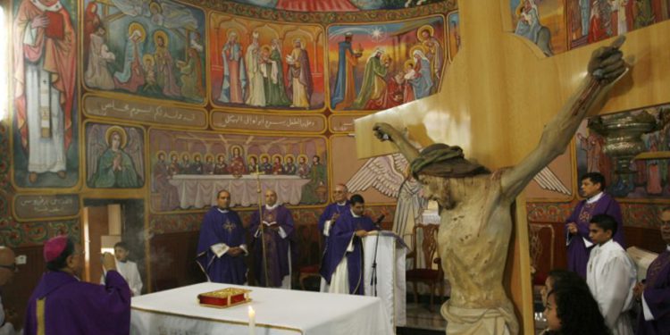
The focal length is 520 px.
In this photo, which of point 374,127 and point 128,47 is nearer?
point 374,127

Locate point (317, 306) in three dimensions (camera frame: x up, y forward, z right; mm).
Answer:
(-1045, 3871, -131)

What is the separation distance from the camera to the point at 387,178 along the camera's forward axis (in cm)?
1052

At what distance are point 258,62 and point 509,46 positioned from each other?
28.7 ft

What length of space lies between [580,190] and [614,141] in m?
7.13

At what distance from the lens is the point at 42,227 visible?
6.71 metres

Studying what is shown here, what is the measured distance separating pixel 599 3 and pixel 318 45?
5.28m

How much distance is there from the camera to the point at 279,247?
9023 mm

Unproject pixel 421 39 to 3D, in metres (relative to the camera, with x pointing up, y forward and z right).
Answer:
(2.67, 10.80, 1.80)

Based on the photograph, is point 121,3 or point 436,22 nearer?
point 121,3

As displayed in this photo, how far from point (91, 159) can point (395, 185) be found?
18.4ft

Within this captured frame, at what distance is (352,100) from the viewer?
10883 mm

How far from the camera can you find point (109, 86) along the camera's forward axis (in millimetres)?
7844

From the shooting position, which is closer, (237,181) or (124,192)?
(124,192)

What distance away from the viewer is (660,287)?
3.42m

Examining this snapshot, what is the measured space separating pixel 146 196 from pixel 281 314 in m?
5.30

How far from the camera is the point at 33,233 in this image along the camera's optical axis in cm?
659

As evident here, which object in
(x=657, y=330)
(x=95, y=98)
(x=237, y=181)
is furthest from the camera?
(x=237, y=181)

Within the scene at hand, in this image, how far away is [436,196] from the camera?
1.88 meters

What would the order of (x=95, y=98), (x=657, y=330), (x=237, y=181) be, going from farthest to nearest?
(x=237, y=181), (x=95, y=98), (x=657, y=330)

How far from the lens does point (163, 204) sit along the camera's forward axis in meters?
8.44

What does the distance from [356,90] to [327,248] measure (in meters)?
4.04

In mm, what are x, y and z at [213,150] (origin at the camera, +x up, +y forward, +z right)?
(309, 9406, -2223)
